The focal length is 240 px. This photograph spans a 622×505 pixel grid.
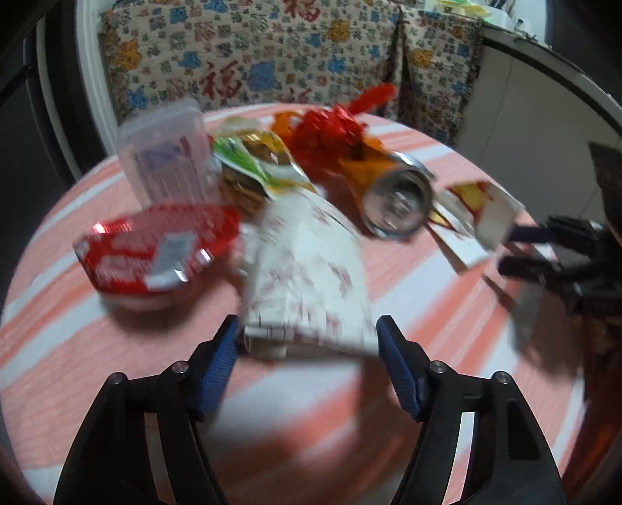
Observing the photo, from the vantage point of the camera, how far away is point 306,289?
9.7 centimetres

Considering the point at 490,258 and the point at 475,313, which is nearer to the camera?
the point at 475,313

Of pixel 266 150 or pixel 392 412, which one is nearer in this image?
pixel 392 412

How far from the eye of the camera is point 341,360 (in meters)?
0.11

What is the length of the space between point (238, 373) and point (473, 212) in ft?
0.69

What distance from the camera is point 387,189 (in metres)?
0.14

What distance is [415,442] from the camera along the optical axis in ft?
0.28

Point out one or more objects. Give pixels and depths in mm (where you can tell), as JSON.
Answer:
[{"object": "clear plastic container", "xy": [166, 155]}, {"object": "red-lidded cup", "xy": [155, 248], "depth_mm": 99}, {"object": "can", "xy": [396, 202], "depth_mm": 148}, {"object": "white floral paper box", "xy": [306, 272], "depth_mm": 101}]

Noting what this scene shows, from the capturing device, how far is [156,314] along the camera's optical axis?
0.12 meters

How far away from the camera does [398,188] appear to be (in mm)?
144

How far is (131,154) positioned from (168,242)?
6.3 centimetres

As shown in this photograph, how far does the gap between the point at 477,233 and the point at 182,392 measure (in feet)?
0.74

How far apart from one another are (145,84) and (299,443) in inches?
28.79

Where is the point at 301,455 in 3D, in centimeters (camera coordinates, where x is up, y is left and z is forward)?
(-9.1, 0.3, 8.3)

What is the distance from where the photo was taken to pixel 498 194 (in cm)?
14.1

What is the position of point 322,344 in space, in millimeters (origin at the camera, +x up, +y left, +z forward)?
(-35, -5, 91)

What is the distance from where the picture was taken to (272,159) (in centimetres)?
15.4

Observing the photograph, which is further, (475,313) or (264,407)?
(475,313)
